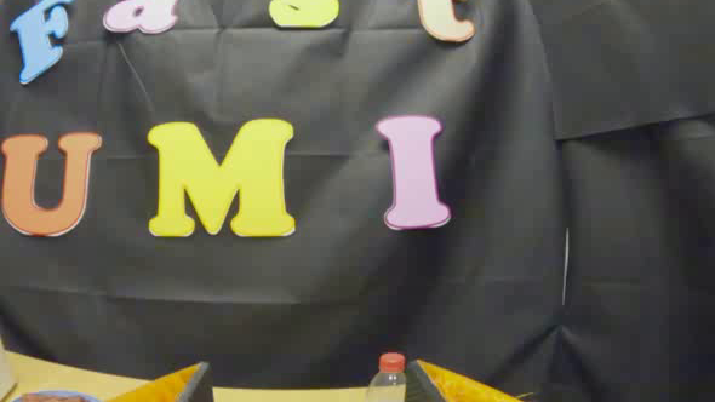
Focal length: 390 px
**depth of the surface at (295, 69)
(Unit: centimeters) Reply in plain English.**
The camera depth at the surface at (295, 69) is 89.3 cm.

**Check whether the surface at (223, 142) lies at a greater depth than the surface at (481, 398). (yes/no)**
yes

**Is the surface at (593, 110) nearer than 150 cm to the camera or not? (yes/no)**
yes

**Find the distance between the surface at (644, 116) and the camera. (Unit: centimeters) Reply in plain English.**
From the lens, the surface at (644, 116) is about 66.4 cm away.

